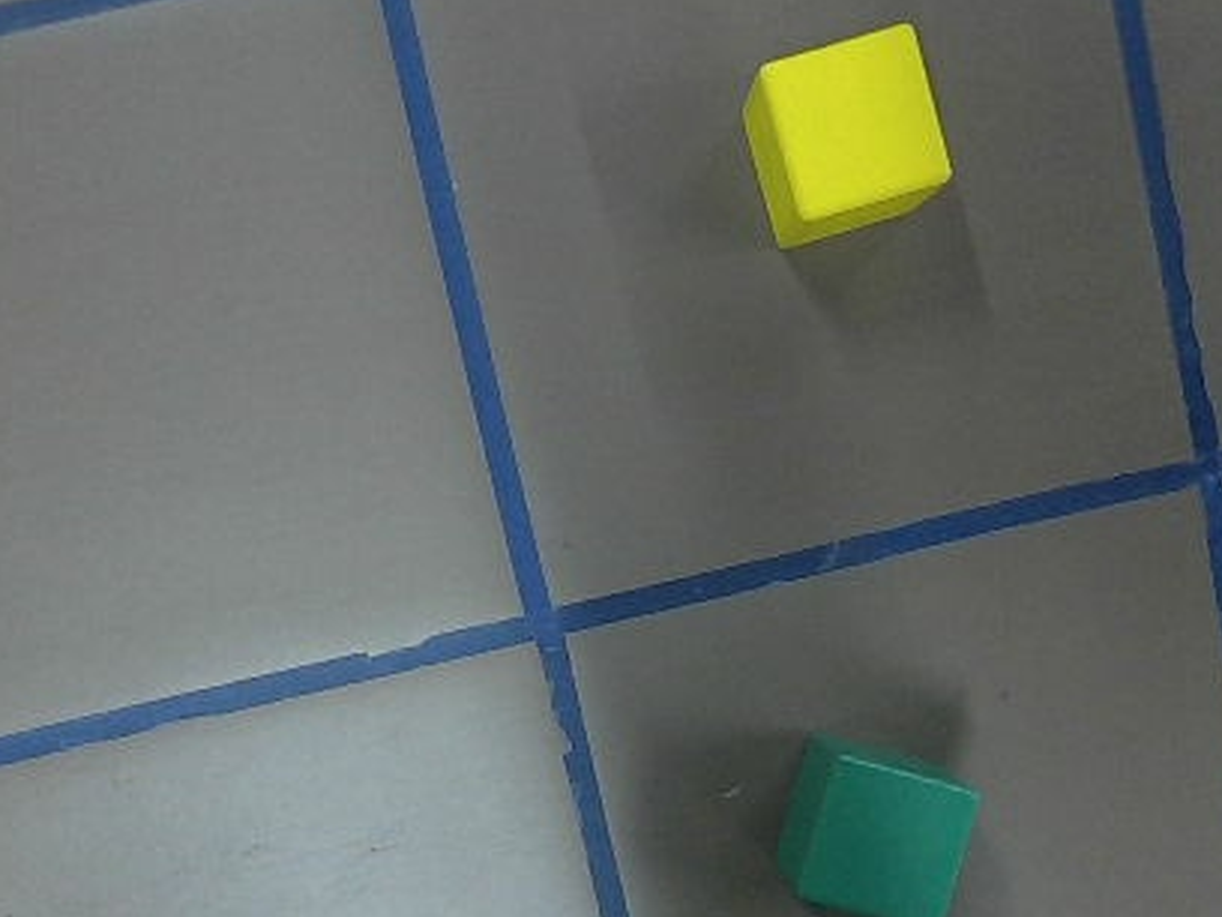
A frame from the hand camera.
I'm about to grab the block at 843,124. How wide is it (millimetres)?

About 57mm

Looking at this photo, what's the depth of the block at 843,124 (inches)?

About 17in

